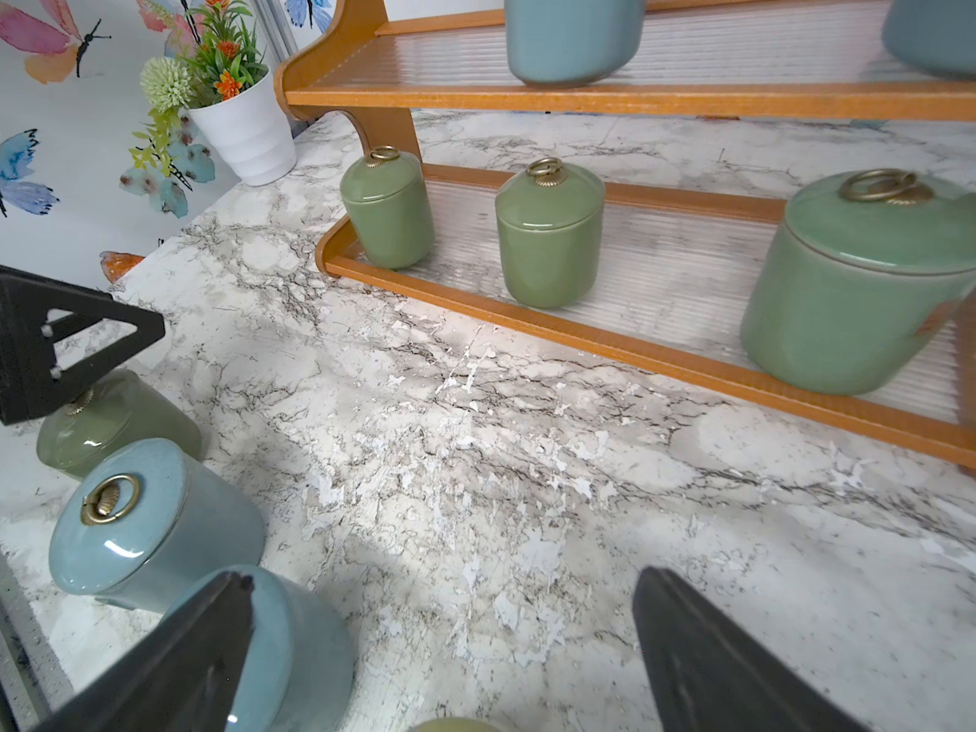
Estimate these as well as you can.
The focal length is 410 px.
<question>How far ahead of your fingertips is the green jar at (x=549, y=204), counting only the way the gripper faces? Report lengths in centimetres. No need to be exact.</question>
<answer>22 cm</answer>
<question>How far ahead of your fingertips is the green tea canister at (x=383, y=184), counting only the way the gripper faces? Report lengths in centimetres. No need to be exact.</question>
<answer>30 cm</answer>
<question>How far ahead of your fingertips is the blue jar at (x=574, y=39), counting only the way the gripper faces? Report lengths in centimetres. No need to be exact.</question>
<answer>19 cm</answer>
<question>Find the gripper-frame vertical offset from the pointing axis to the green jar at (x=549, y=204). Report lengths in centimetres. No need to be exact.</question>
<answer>5 cm up</answer>
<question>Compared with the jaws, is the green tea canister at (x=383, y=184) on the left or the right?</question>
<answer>left</answer>
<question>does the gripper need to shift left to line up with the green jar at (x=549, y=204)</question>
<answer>no</answer>
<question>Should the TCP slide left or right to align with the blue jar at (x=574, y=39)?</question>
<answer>right</answer>
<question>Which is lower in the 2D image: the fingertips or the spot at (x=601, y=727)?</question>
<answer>the spot at (x=601, y=727)</answer>
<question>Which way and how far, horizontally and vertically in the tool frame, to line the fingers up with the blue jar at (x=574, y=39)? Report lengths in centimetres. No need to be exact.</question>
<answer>6 cm right, then 13 cm up</answer>
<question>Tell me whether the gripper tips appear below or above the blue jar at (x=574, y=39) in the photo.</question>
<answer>below</answer>
